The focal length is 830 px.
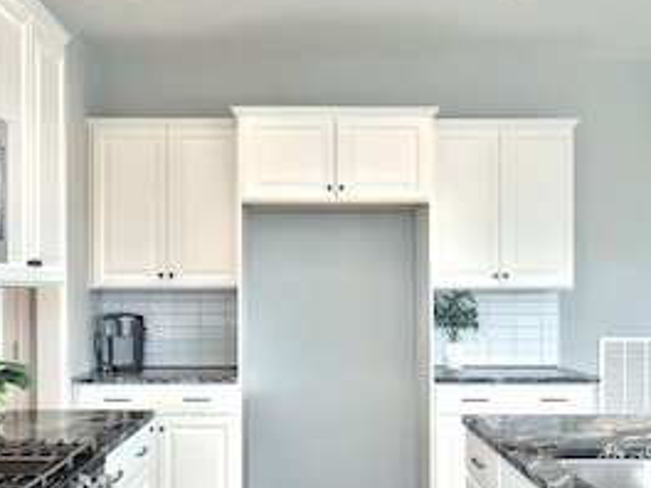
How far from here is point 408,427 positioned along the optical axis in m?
4.87

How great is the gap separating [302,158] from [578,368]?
2045mm

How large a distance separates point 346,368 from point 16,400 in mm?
1875

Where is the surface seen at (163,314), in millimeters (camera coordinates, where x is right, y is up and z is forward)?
(-937, -412, 4761)

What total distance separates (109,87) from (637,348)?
135 inches

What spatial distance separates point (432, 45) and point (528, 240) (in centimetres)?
120

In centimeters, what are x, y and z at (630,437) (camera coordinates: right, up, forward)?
(91, -58, 246)

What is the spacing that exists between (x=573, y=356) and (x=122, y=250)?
2680 mm

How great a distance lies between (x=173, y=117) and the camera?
15.9 feet

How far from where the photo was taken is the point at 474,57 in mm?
4935

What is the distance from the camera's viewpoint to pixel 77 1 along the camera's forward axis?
398 centimetres

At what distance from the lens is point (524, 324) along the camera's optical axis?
16.0 ft

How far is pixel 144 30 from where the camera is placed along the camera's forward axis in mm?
4428

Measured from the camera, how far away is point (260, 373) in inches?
192

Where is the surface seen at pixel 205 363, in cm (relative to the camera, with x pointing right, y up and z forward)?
(-69, -69, 472)

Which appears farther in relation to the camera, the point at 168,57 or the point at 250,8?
the point at 168,57

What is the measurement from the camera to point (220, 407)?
13.8 ft

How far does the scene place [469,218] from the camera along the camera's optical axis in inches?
181

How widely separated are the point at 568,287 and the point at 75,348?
8.80ft

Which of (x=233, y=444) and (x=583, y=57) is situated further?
(x=583, y=57)
